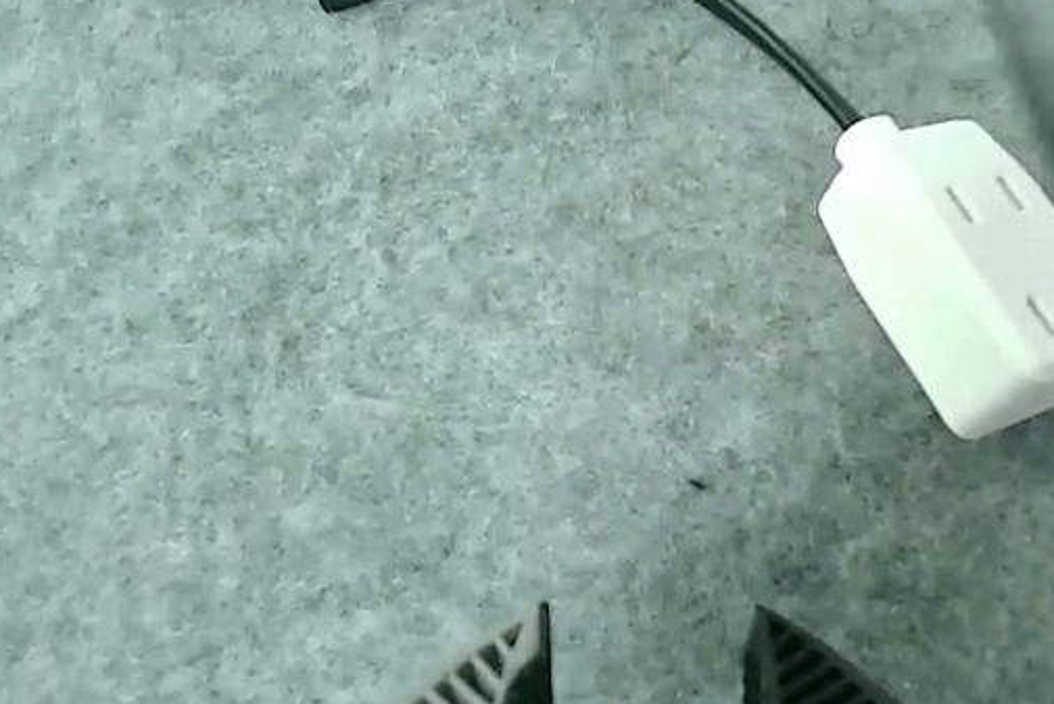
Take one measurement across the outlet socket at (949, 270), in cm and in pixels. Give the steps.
Physical size ≈ 3.3 cm
Opposite edges: (878, 324), (1047, 198)
Size in the image = sqrt((1047 - 878)^2 + (324 - 198)^2) = 211 px
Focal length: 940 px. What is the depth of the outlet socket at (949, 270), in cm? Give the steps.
Depth = focal length * physical size / size in the image = 940 * 3.3 / 211 = 14.7 cm
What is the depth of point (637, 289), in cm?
17.5
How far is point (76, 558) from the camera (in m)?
0.177
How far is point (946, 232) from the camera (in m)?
0.143
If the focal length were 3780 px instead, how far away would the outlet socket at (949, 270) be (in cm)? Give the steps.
Depth = focal length * physical size / size in the image = 3780 * 3.3 / 211 = 59.1 cm
